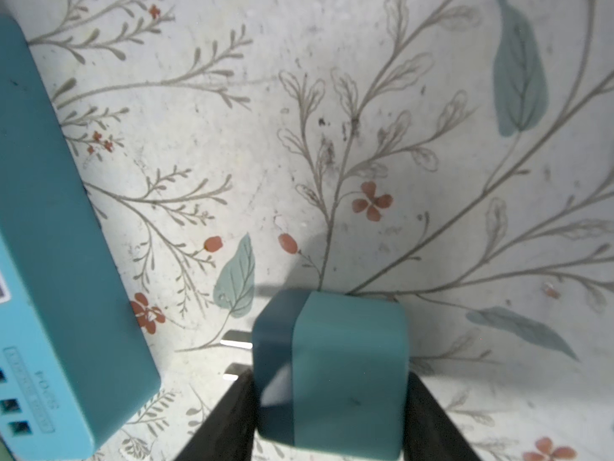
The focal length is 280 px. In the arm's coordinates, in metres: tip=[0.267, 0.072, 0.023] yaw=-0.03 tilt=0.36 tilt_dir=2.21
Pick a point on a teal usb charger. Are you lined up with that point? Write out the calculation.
Teal usb charger: at (328, 341)
Going straight down, the gripper lands at: (325, 387)
Gap right in the picture ≈ 0.003 m
Gap up in the picture ≈ 0.022 m
Picture right, in the arm's axes = (cos(yaw), sin(yaw)) = (cos(-0.03), sin(-0.03)) = (1.000, -0.030)
Picture up, in the arm's axes = (-sin(yaw), cos(yaw)) = (0.030, 1.000)
Move = gap right · picture right + gap up · picture up = 0.003 · (1.000, -0.030) + 0.022 · (0.030, 1.000) = (0.004, 0.022) m
New position = tip + move = (0.267, 0.072) + (0.004, 0.022) = (0.271, 0.094) m
Length of the move = √(0.004² + 0.022²) = 0.022 m
Lined up (within 0.02 m)? 0.022 ≥ 0.02, so no
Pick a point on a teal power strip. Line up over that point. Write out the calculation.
Teal power strip: at (36, 311)
Going straight down, the gripper lands at: (325, 387)
Gap right in the picture ≈ -0.096 m
Gap up in the picture ≈ 0.022 m
Picture right, in the arm's axes = (cos(yaw), sin(yaw)) = (cos(-0.03), sin(-0.03)) = (1.000, -0.030)
Picture up, in the arm's axes = (-sin(yaw), cos(yaw)) = (0.030, 1.000)
Move = gap right · picture right + gap up · picture up = -0.096 · (1.000, -0.030) + 0.022 · (0.030, 1.000) = (-0.095, 0.025) m
New position = tip + move = (0.267, 0.072) + (-0.095, 0.025) = (0.172, 0.097) m
Length of the move = √((-0.095)² + 0.025²) = 0.098 m
Lined up before the move (within 0.02 m)? 0.098 ≥ 0.02, so no
